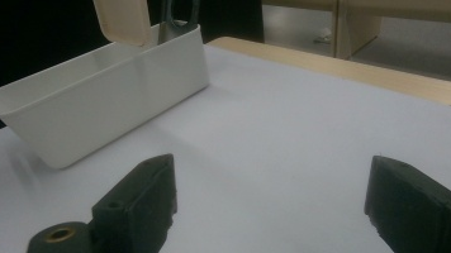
the white bin depth from viewpoint: 12.8 inches
length (the white bin): 10.1 inches
